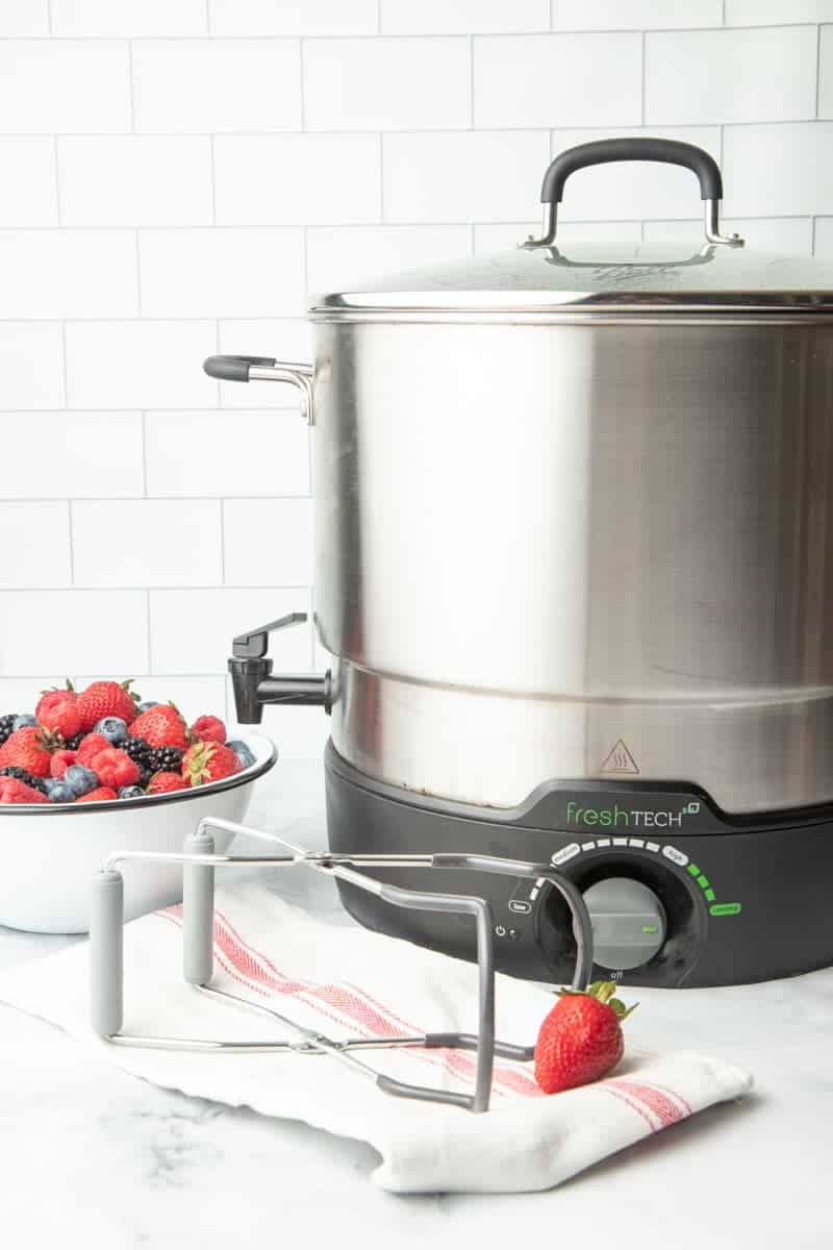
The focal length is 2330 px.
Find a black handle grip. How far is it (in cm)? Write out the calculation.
Position in the image: (632, 152)
Edge pixels: (550, 165), (715, 161)
Size in the image = sqrt((715 - 550)^2 + (165 - 161)^2) = 165 px
Physical size ≈ 8.1 cm
Distance from the camera = focal length * physical size / size in the image = 2330 * 8.1 / 165 = 114.4 cm
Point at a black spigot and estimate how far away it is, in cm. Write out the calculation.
Position in the image: (262, 679)
Edge pixels: (232, 648), (329, 714)
Size in the image = sqrt((329 - 232)^2 + (714 - 648)^2) = 117 px
Physical size ≈ 6.2 cm
Distance from the camera = focal length * physical size / size in the image = 2330 * 6.2 / 117 = 123.5 cm
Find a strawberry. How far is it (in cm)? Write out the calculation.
Position in the image: (580, 1038)
Edge pixels: (545, 1093), (614, 981)
Size in the image = sqrt((614 - 545)^2 + (1093 - 981)^2) = 132 px
Physical size ≈ 5.5 cm
Distance from the camera = focal length * physical size / size in the image = 2330 * 5.5 / 132 = 97.1 cm
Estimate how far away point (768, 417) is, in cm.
104.9
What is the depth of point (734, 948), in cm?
110.0
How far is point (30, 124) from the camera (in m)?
1.660
